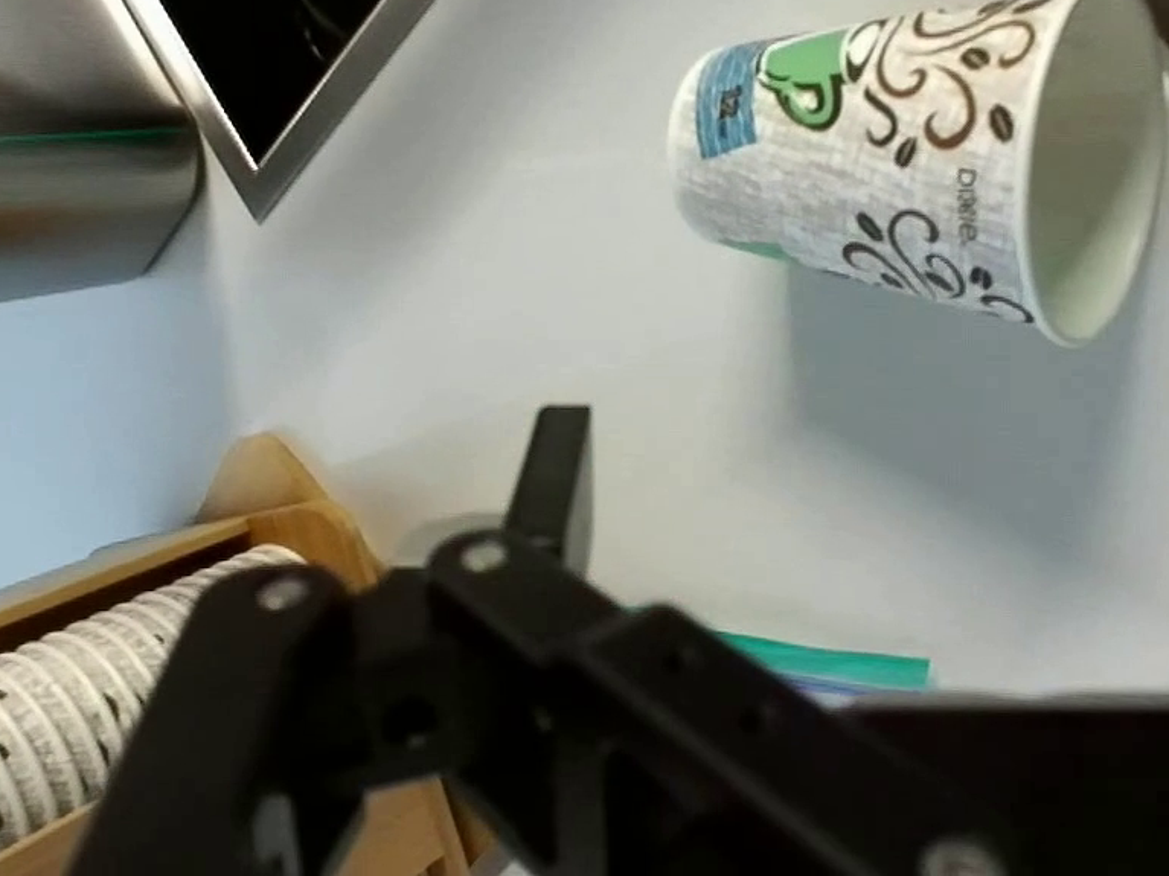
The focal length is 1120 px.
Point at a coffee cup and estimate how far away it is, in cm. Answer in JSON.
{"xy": [896, 151], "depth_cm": 25.8}
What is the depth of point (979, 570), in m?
0.354
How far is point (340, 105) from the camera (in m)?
0.471
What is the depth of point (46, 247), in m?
0.490
